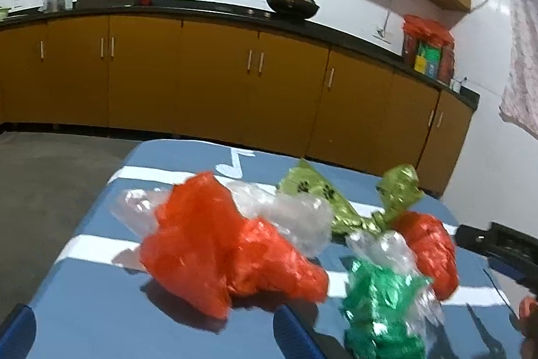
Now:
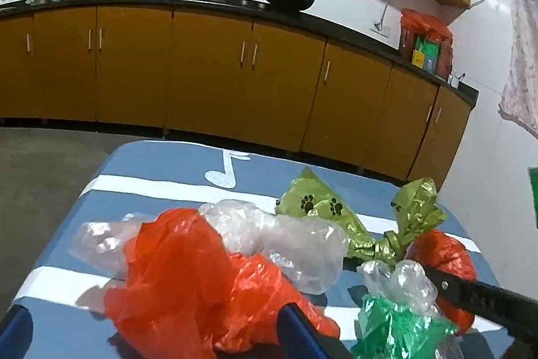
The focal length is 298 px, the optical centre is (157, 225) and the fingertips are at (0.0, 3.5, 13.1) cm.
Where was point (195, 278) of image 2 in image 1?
[213, 224]
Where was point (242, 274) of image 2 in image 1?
[248, 229]
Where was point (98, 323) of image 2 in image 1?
[131, 276]
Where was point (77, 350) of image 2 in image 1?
[114, 296]
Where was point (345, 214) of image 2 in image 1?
[337, 199]
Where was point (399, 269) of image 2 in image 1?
[382, 238]
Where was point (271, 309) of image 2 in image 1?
[272, 258]
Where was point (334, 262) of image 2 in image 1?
[323, 228]
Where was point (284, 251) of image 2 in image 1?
[282, 221]
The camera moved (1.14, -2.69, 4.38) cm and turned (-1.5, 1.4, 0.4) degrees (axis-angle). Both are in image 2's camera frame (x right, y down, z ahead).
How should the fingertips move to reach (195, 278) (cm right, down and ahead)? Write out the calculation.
In image 1: (213, 224)
Lens distortion: small
With the camera's turn undone = (213, 224) rotated by (1.5, -1.4, -0.4) degrees = (205, 216)
Shift in y = 216 - 278 = -62 px
Pixels from centre = 216 - 225 = -9 px
Depth = (focal length * move down - pixels from centre * move ahead) / shift = (298 * (-2.69) - (-9) * 4.38) / (-62) = (-801.62 - (-39.42)) / (-62) = -762.2 / (-62) = 12.3 cm
Right of the camera = (x - centre x) * depth / focal length = (195 - 157) * 12.3 / 298 = 1.6 cm
Down from the camera = (y - centre y) * depth / focal length = (278 - 225) * 12.3 / 298 = 2.2 cm
From the fingertips = (right, down, depth) - fingertips = (1.6, 2.2, 12.3) - (0.0, 3.5, 13.1) = (1.6, -1.3, -0.8) cm
Between the fingers? maybe
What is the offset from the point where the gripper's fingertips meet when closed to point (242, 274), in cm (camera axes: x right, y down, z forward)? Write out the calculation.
In image 1: (248, 229)
Lens distortion: small
With the camera's turn undone = (248, 229) rotated by (1.5, -1.4, -0.4) degrees = (240, 221)
Shift in y = 221 - 274 = -53 px
Pixels from centre = 221 - 225 = -4 px
Depth = (focal length * move down - pixels from centre * move ahead) / shift = (298 * (-2.69) - (-4) * 4.38) / (-53) = (-801.62 - (-17.52)) / (-53) = -784.1 / (-53) = 14.8 cm
Right of the camera ~ 4.4 cm
Down from the camera ~ 2.5 cm
From the fingertips = (right, down, depth) - fingertips = (4.4, 2.5, 14.8) - (0.0, 3.5, 13.1) = (4.4, -1.0, 1.7) cm
Between the fingers? no
